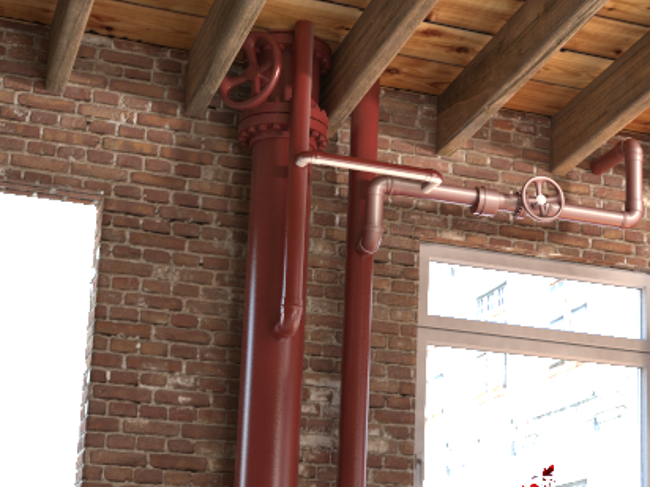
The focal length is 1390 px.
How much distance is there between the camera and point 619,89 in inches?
239

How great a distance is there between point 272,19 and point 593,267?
1.99 metres

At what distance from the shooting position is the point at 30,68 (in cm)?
602

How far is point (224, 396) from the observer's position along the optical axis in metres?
5.88

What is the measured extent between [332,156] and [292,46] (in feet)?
1.94

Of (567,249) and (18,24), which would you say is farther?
(567,249)

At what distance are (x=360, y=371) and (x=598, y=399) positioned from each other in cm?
136

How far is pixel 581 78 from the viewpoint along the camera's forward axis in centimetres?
633

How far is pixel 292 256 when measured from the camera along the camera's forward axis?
18.5 feet

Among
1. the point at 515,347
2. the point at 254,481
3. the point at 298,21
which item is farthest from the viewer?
the point at 515,347

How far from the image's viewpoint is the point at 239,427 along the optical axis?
5.66m

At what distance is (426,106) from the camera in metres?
6.55

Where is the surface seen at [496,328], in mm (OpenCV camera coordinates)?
(797, 395, 6431)

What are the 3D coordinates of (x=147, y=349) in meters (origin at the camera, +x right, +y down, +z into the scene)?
(-0.73, 0.44, 5.84)

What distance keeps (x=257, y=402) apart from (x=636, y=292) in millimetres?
2151

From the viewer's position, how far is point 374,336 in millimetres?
6158

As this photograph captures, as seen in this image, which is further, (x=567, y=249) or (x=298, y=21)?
(x=567, y=249)

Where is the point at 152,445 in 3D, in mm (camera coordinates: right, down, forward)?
(-700, 828, 5738)

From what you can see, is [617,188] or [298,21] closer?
[298,21]

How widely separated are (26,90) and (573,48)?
232 cm

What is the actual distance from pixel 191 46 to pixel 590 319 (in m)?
2.25

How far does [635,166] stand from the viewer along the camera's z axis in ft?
20.8

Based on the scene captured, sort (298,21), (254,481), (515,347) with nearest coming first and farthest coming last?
1. (254,481)
2. (298,21)
3. (515,347)
